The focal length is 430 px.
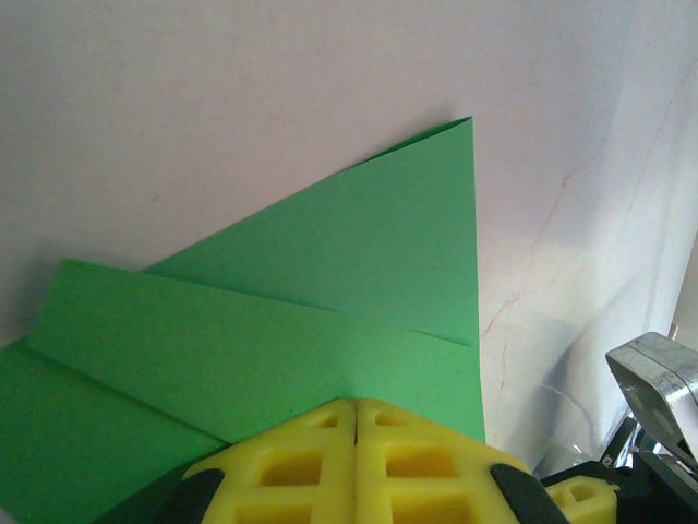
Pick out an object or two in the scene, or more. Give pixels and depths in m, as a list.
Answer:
- folded paper [327,284]: 0.080 m

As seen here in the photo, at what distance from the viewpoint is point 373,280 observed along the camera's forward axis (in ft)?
0.291

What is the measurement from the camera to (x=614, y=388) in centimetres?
33.8

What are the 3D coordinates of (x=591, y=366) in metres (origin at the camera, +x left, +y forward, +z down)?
(-0.146, 0.257, 0.063)

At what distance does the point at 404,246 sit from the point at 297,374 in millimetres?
35

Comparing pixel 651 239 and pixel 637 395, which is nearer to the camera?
pixel 637 395

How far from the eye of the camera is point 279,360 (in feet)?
0.248

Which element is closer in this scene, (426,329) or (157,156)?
(157,156)

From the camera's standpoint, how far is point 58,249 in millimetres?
48

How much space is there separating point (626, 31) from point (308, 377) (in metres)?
0.173

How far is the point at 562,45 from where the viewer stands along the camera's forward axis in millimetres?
124

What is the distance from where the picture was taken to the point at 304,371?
0.265ft

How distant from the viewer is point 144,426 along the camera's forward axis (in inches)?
2.42

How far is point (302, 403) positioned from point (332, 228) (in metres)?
0.034

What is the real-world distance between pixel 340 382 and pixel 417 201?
4.1 centimetres

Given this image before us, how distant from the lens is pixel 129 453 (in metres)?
0.061

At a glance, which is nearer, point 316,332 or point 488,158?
point 316,332

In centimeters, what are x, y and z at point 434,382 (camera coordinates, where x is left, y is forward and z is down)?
(-2.3, 11.6, 3.3)
